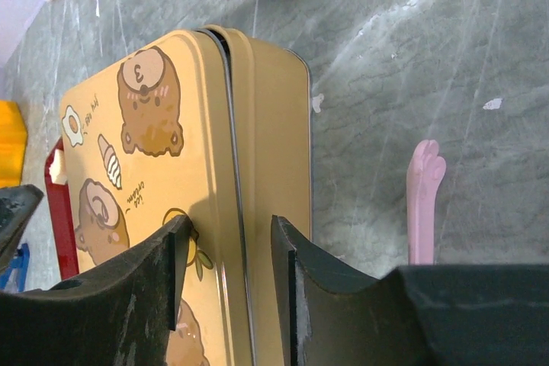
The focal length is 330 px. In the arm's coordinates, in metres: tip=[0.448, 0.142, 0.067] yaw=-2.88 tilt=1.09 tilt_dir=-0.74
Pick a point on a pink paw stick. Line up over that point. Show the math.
Pink paw stick: pixel (419, 236)
Going straight down, the gripper lands at: (230, 223)
Gap right in the picture ≈ 0.068 m
Gap up in the picture ≈ -0.001 m
Picture right, in the arm's axes = (cos(yaw), sin(yaw)) = (cos(-2.88), sin(-2.88)) = (-0.966, -0.259)
Picture up, in the arm's axes = (-sin(yaw), cos(yaw)) = (0.259, -0.966)
Move = gap right × picture right + gap up × picture up = 0.068 × (-0.966, -0.259) + (-0.001) × (0.259, -0.966) = (-0.066, -0.017) m
New position = tip + move = (0.448, 0.142) + (-0.066, -0.017) = (0.382, 0.125) m
Distance to move = √((-0.066)² + (-0.017)²) = 0.068 m
Already lined up (within 0.02 m)? 0.068 ≥ 0.02, so no
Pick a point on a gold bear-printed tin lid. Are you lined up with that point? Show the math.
Gold bear-printed tin lid: pixel (146, 122)
Going straight down, the gripper lands at: (230, 223)
Gap right in the picture ≈ -0.042 m
Gap up in the picture ≈ 0.048 m
Picture right, in the arm's axes = (cos(yaw), sin(yaw)) = (cos(-2.88), sin(-2.88)) = (-0.966, -0.259)
Picture up, in the arm's axes = (-sin(yaw), cos(yaw)) = (0.259, -0.966)
Move = gap right × picture right + gap up × picture up = -0.042 × (-0.966, -0.259) + 0.048 × (0.259, -0.966) = (0.053, -0.035) m
New position = tip + move = (0.448, 0.142) + (0.053, -0.035) = (0.501, 0.107) m
Distance to move = √(0.053² + (-0.035)²) = 0.064 m
Lined up (within 0.02 m)? 0.064 ≥ 0.02, so no
